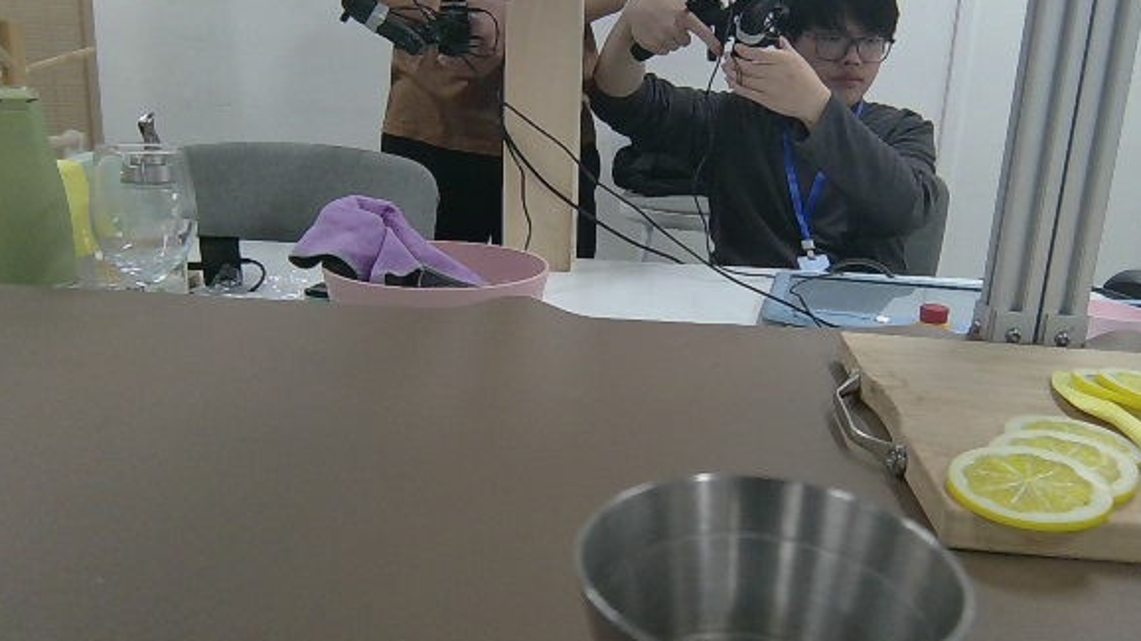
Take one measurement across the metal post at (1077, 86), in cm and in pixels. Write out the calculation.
Physical size: about 6.7 cm
Endpoints: (1018, 77), (1127, 95)
Apparent size = sqrt((1127 - 1018)^2 + (95 - 77)^2) = 110 px
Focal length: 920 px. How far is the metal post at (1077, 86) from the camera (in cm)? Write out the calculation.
Distance = focal length * physical size / apparent size = 920 * 6.7 / 110 = 56.0 cm
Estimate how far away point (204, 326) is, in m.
0.581
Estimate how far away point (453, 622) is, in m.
0.294
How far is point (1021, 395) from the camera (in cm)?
47.6
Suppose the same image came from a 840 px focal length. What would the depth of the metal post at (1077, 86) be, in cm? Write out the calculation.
Distance = focal length * physical size / apparent size = 840 * 6.7 / 110 = 51.2 cm
